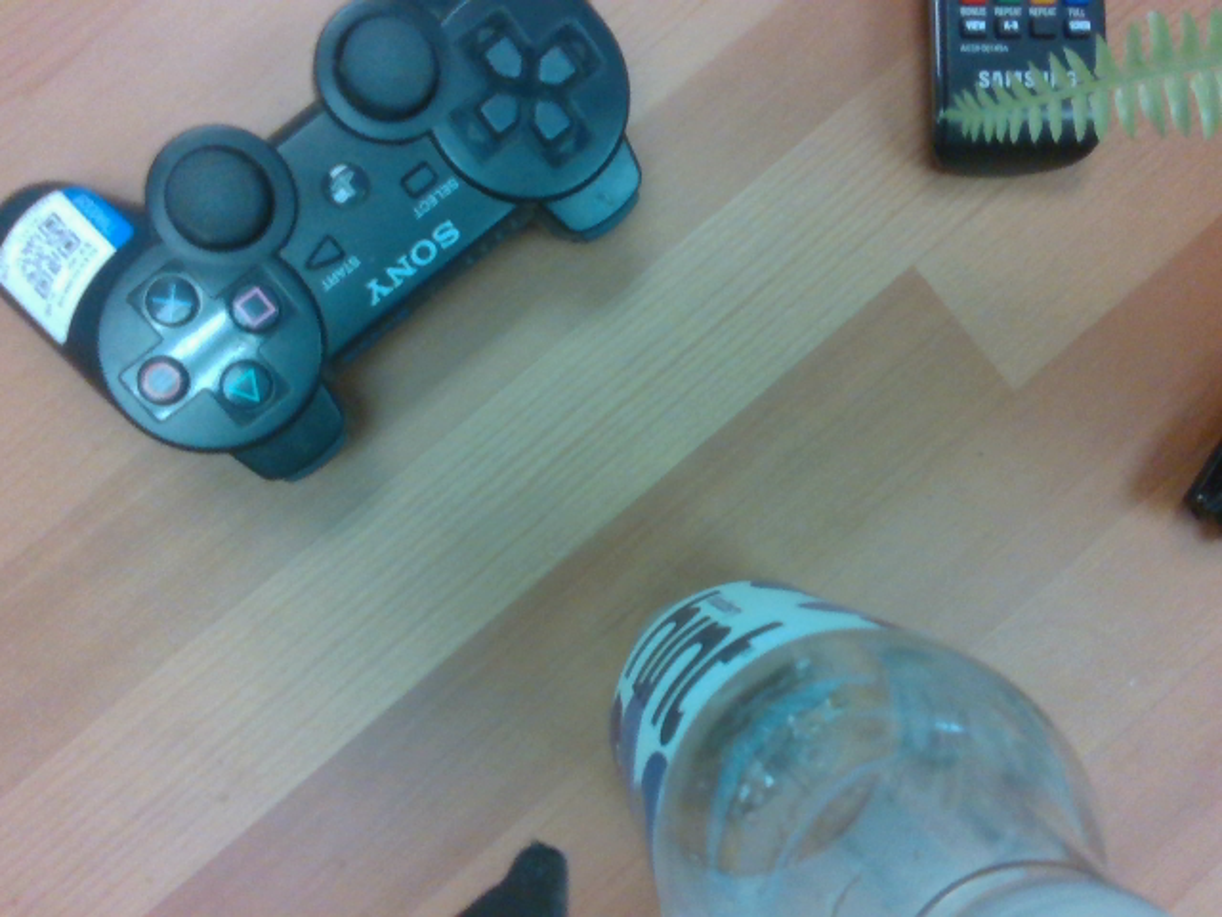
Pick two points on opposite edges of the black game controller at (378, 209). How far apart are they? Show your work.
Actual size: about 13.8 cm
Edge pixels: (88, 376), (625, 69)
Size in pixels = sqrt((625 - 88)^2 + (376 - 69)^2) = 619 px
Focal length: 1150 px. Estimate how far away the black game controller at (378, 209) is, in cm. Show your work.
Depth = focal length * actual size / size in pixels = 1150 * 13.8 / 619 = 25.6 cm
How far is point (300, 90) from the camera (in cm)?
30.0
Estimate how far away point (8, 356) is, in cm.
28.9
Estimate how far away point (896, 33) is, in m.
0.32
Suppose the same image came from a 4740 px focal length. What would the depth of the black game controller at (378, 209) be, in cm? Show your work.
Depth = focal length * actual size / size in pixels = 4740 * 13.8 / 619 = 105.7 cm
